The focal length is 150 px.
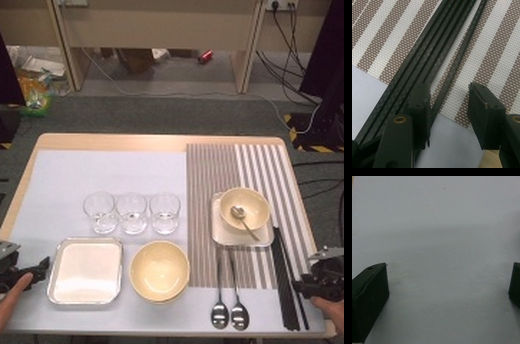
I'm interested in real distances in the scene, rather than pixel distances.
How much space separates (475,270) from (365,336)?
0.08 m

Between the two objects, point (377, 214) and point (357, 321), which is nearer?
point (357, 321)

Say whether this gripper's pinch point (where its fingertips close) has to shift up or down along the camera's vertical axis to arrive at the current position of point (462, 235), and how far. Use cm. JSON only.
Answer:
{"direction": "up", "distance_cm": 2.7}

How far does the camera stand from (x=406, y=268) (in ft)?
0.37

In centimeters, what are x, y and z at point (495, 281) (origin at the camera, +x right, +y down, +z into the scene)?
(4.1, 1.5, 10.6)

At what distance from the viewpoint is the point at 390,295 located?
101 millimetres

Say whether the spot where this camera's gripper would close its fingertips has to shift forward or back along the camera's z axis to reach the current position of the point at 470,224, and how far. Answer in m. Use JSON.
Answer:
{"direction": "forward", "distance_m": 0.018}

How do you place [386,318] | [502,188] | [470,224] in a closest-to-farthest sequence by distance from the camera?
1. [386,318]
2. [470,224]
3. [502,188]

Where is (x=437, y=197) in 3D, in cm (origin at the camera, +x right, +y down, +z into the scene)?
(0.2, -6.1, 14.8)

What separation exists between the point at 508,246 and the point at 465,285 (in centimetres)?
4.8

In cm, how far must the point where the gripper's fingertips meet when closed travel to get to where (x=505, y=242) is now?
5.1

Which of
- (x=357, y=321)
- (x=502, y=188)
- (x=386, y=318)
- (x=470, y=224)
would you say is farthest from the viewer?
(x=502, y=188)

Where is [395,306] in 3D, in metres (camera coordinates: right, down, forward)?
(-0.026, 0.030, 0.098)

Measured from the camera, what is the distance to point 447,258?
0.12 m

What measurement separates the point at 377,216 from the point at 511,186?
5.40 inches

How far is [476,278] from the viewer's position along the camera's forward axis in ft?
0.35

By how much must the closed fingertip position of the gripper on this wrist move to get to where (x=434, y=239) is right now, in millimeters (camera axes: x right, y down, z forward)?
(-12, -23, 11)

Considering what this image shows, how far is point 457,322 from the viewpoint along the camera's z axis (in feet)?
0.31

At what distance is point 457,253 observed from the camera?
11.7 centimetres

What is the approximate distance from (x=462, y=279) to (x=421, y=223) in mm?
60

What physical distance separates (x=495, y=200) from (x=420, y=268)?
3.92 inches

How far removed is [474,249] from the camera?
11.9 cm

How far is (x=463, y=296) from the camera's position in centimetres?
10.1

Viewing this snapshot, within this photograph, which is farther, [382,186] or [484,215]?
[382,186]

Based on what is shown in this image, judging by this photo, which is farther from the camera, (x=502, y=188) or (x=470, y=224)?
(x=502, y=188)

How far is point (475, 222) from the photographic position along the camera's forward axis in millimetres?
132

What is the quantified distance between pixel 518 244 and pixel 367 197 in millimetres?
146
